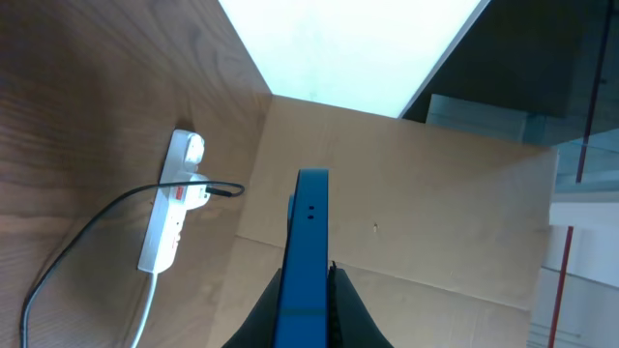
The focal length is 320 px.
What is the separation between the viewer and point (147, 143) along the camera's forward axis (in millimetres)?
398

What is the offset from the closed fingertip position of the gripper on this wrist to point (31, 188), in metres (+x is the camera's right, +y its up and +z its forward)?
(-0.233, 0.021, 0.164)

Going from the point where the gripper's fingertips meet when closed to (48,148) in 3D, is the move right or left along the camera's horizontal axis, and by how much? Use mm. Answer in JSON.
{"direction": "left", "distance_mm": 224}

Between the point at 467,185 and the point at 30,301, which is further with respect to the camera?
the point at 467,185

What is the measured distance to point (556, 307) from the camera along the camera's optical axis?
2.458 metres

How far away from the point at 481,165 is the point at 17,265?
87.7 cm

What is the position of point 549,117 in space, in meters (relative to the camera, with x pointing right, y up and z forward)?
(0.629, 0.151, 0.821)

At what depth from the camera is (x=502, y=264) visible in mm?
772

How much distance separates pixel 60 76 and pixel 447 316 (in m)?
0.873

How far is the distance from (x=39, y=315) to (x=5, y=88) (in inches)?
8.37

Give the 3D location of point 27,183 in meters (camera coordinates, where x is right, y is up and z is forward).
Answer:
(-0.233, -0.007, 0.255)

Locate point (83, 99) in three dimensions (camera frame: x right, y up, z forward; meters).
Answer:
(-0.212, 0.070, 0.289)

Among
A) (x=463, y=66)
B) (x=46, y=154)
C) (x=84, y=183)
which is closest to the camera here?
(x=46, y=154)

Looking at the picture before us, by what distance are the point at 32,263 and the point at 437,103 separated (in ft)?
2.845

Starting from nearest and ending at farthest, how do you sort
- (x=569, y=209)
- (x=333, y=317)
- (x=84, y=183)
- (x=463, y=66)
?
(x=333, y=317), (x=84, y=183), (x=463, y=66), (x=569, y=209)

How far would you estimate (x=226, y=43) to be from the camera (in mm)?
552

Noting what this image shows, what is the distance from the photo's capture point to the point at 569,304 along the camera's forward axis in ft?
8.270

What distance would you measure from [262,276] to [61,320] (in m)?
0.551

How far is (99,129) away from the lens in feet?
1.034

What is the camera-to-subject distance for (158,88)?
394 mm

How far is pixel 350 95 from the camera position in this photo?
0.769 metres

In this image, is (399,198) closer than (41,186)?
No

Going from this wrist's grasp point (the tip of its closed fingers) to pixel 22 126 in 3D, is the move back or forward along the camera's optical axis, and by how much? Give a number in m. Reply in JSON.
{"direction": "forward", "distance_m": 0.145}

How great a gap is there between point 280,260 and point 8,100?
69.5cm

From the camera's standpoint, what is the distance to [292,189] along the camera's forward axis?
867mm

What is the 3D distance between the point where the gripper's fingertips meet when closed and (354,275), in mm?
766

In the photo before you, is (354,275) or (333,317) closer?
(333,317)
